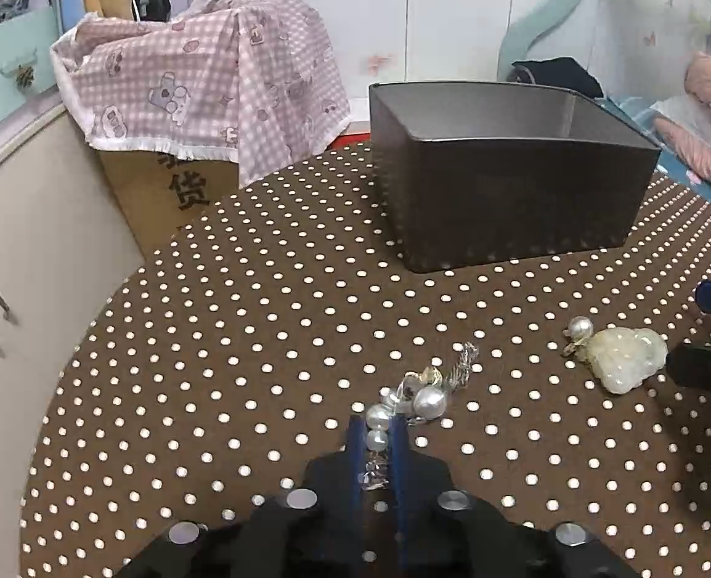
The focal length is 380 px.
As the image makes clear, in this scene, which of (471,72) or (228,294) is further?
(471,72)

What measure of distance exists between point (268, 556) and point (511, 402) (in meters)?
0.11

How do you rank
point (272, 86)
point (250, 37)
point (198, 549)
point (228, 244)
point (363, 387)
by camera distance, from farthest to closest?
point (272, 86)
point (250, 37)
point (228, 244)
point (363, 387)
point (198, 549)

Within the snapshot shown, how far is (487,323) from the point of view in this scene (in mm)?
159

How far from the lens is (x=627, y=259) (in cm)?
18.4

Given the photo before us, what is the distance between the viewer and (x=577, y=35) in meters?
1.13

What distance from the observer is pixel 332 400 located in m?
0.14

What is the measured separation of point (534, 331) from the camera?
15.3cm

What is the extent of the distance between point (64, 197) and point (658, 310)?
975 mm

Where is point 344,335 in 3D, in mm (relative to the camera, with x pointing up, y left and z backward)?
(-20, 5, -160)

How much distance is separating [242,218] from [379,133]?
99 mm

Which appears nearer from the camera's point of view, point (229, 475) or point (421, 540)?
point (421, 540)

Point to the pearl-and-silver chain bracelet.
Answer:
(416, 399)

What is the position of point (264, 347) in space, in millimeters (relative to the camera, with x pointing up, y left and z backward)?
(-25, 39, -159)

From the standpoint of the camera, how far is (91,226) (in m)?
0.76

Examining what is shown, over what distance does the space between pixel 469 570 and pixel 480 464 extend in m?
0.07

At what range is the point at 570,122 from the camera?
0.721 ft

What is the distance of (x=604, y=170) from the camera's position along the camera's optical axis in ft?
0.49
